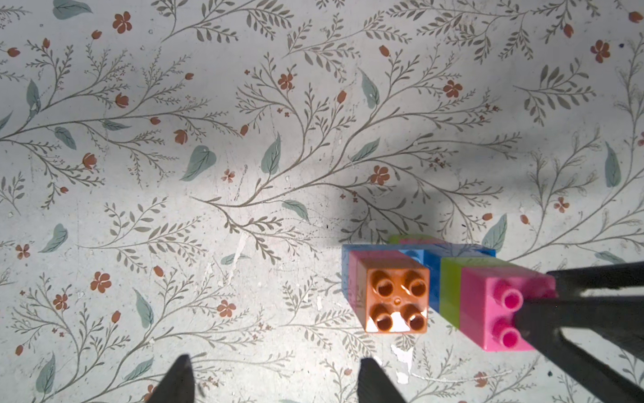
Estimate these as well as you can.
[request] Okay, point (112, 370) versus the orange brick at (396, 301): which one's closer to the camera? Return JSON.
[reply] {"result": "orange brick at (396, 301)"}
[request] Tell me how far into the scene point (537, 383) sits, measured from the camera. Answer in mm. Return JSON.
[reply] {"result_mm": 276}
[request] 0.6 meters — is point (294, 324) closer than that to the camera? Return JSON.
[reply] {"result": true}
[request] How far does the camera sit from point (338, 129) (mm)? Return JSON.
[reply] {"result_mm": 256}
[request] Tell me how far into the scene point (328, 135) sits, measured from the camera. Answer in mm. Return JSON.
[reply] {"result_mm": 255}
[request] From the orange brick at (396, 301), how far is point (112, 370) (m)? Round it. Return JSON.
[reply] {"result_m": 0.23}
